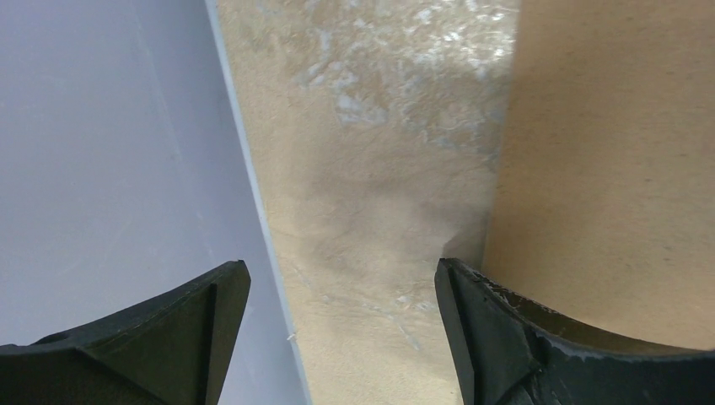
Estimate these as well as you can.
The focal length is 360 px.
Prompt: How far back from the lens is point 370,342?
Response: about 0.196 metres

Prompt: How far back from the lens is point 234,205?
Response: about 0.211 metres

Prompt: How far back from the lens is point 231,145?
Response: about 0.184 metres

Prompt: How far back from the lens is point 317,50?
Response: about 0.134 metres

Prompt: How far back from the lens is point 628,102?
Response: about 0.100 metres

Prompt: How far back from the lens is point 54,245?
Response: about 0.151 metres

